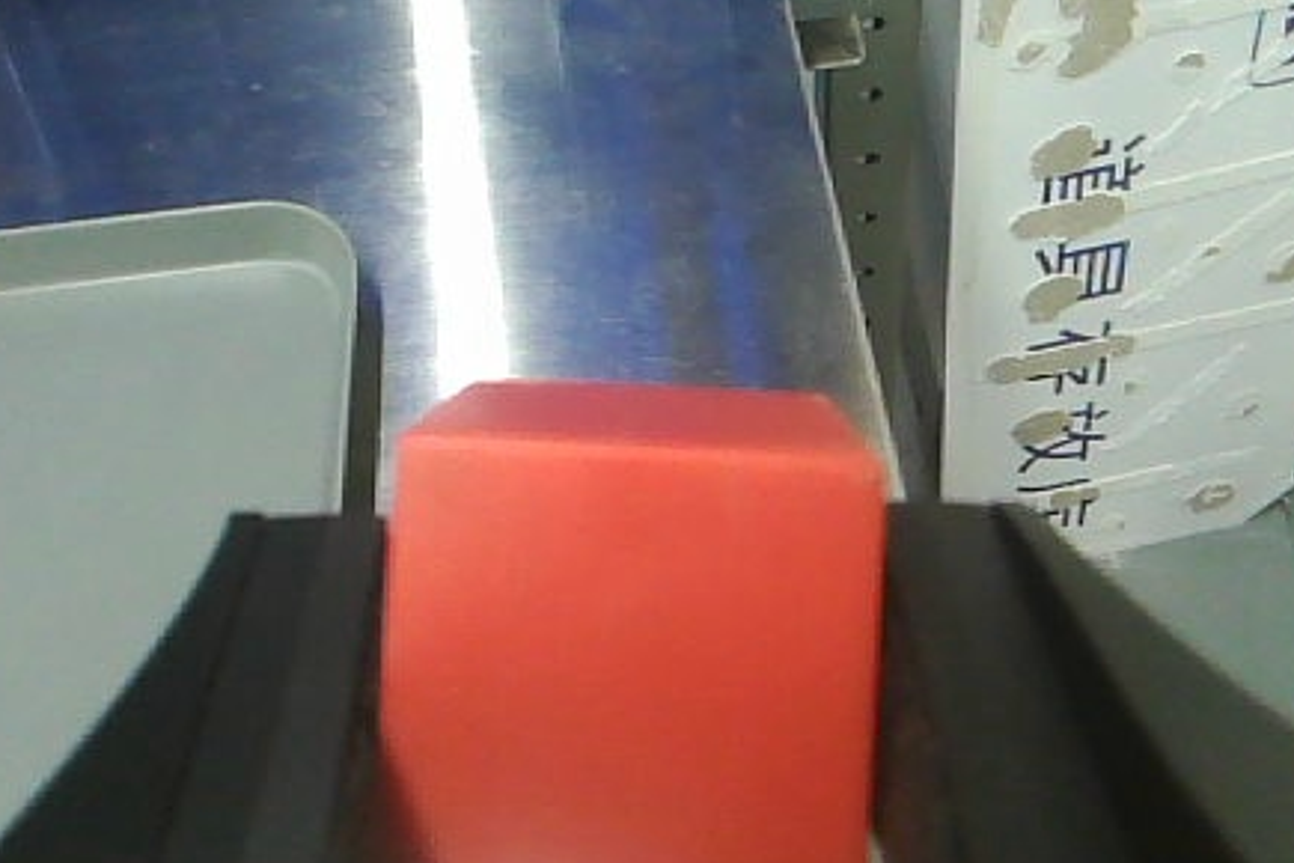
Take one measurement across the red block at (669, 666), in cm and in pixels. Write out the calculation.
True size ≈ 3.2 cm
Edge pixels: (381, 653), (878, 677)
Size in pixels = sqrt((878 - 381)^2 + (677 - 653)^2) = 498 px
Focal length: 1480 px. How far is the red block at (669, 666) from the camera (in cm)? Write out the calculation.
Depth = focal length * true size / size in pixels = 1480 * 3.2 / 498 = 9.5 cm
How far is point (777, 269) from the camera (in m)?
0.410
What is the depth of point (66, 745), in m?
0.338
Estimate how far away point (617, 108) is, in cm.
46.3
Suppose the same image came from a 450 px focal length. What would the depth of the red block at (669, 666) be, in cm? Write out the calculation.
Depth = focal length * true size / size in pixels = 450 * 3.2 / 498 = 2.9 cm
